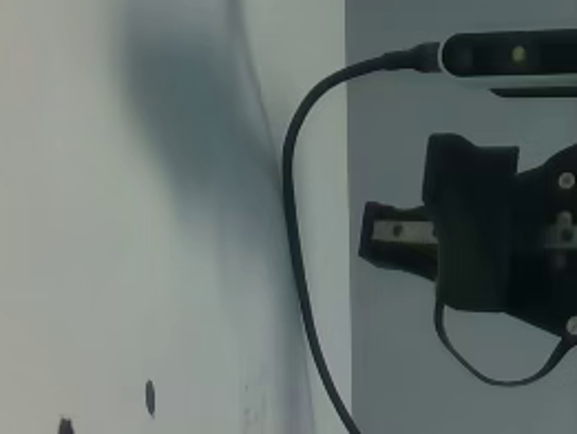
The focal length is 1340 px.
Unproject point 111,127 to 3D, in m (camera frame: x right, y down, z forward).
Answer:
(-0.055, -0.028, 0.423)

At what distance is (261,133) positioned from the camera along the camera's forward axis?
0.62 metres

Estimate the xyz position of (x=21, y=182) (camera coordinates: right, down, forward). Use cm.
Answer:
(-6.8, -0.9, 35.3)

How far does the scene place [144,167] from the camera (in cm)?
45.4

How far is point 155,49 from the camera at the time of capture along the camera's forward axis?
0.47 metres

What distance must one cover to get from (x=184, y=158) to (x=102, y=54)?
0.304 ft

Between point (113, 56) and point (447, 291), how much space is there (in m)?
0.15

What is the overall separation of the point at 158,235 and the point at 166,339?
38 mm

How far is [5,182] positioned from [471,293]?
0.20m

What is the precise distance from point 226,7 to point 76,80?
0.18 meters

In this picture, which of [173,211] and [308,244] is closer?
[173,211]

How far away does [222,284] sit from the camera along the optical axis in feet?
1.81

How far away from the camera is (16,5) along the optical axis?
0.35 meters

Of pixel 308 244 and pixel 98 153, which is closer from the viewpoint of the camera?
pixel 98 153

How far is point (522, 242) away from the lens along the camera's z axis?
476 millimetres

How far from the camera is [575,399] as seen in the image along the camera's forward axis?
1.55 metres

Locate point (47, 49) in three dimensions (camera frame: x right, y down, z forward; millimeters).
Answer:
(-65, -45, 370)

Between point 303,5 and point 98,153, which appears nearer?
point 98,153

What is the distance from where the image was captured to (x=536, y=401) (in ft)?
5.12

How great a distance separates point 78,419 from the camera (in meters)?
0.39

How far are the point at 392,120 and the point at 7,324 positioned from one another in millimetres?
1210
